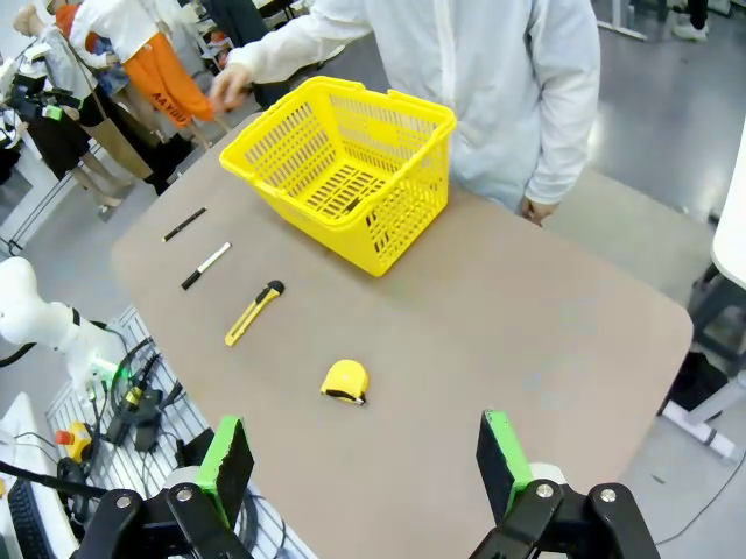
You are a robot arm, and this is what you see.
<question>Is the tape measure small enough across to fit a 3 inches opening? Return a boolean.</question>
<answer>True</answer>
<question>distance from camera to the tape measure? No need to be exact.</question>
<answer>23 inches</answer>
